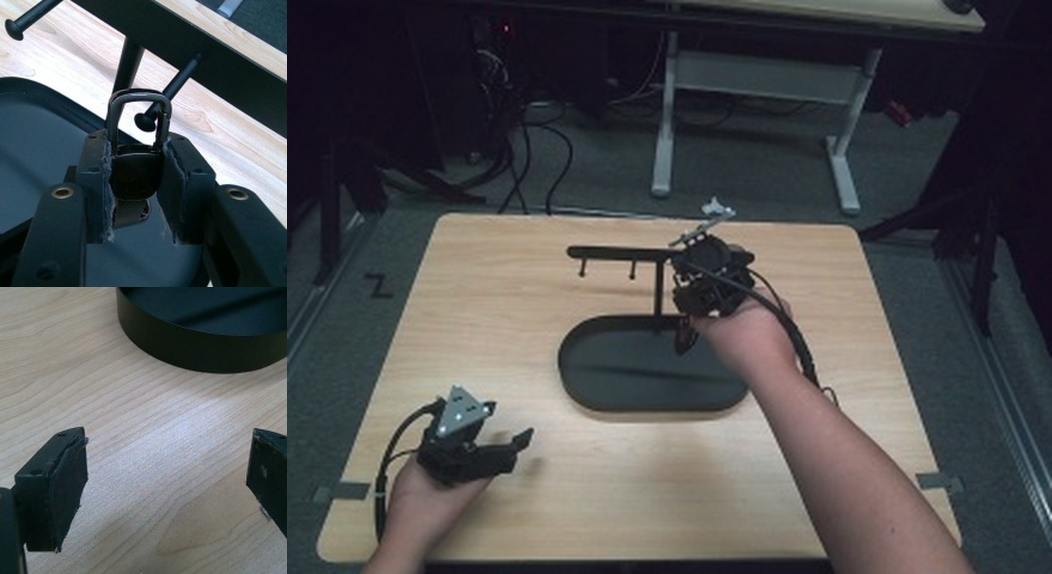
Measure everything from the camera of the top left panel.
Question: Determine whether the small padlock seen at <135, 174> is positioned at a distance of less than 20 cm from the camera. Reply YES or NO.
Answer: YES.

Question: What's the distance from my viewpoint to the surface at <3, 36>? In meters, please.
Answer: Around 0.299 m.

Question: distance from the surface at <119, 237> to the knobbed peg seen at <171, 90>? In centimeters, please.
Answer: Around 20.7 cm.

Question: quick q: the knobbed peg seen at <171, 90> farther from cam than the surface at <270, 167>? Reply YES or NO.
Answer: NO.

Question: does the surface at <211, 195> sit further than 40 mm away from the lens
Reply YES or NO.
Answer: YES.

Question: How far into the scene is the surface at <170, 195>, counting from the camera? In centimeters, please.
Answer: Around 8.9 cm.

